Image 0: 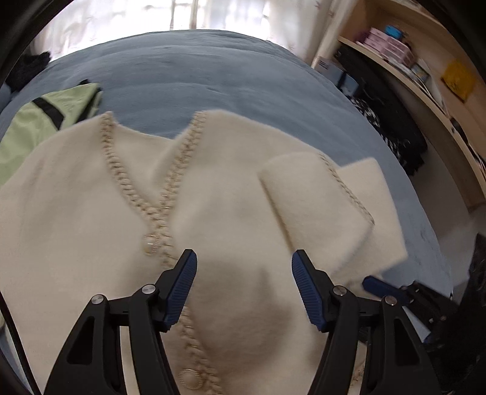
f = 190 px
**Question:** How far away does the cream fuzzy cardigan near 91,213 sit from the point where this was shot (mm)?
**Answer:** 147

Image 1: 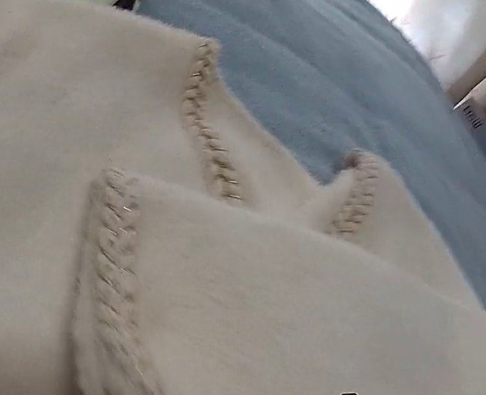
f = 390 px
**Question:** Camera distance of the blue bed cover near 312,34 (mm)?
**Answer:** 475

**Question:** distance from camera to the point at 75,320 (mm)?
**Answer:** 109

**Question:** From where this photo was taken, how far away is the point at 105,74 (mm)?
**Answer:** 174

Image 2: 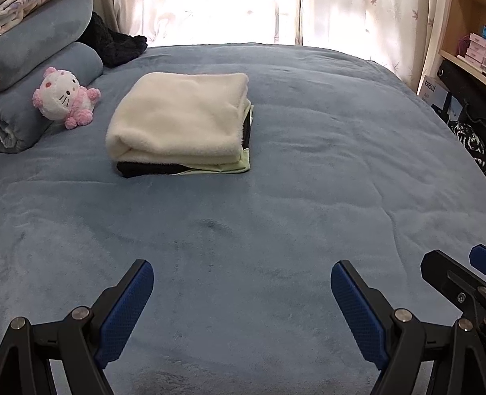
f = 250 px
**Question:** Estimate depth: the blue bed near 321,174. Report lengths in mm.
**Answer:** 495

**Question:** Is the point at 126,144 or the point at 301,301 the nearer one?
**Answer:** point at 301,301

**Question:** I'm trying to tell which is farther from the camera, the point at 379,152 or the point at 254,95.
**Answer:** point at 254,95

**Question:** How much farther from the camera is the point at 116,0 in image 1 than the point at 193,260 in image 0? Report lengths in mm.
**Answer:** 117

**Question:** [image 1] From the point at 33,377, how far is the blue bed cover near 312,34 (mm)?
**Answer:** 487

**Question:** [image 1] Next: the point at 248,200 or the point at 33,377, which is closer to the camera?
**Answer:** point at 33,377

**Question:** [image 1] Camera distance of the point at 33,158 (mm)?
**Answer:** 130

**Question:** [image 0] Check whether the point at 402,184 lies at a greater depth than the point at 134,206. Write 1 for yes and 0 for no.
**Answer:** 1

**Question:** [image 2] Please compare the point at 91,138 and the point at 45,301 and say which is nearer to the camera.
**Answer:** point at 45,301

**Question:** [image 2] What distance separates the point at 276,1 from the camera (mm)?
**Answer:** 1009

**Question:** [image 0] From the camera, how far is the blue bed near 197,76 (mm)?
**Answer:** 347

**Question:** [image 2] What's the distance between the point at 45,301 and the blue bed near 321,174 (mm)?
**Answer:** 563

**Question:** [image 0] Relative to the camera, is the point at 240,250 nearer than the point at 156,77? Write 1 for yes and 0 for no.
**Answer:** 1

